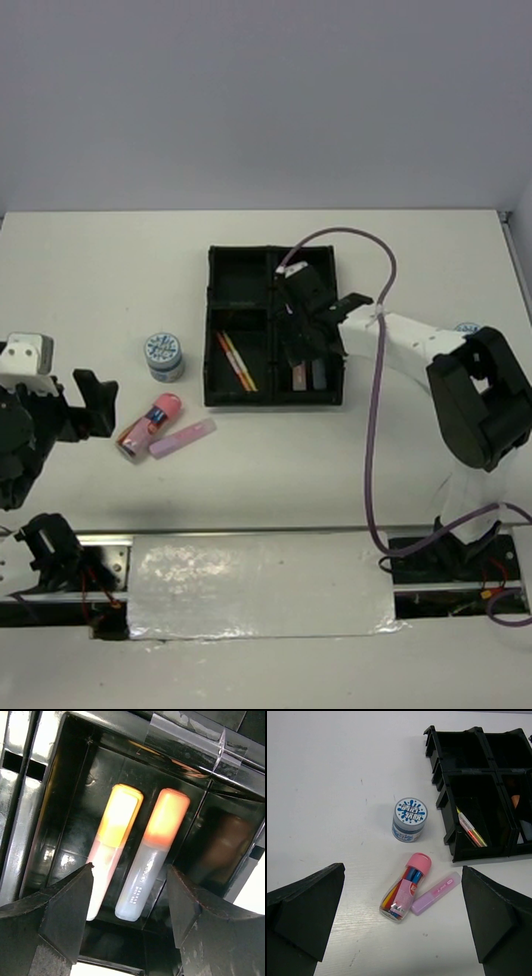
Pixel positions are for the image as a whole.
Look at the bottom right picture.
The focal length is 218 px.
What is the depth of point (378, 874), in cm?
41.9
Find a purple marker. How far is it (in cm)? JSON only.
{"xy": [436, 893], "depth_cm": 40.4}
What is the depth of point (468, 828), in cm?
47.5
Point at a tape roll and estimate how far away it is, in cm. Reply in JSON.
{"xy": [410, 820], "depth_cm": 39.7}
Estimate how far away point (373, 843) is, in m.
0.444
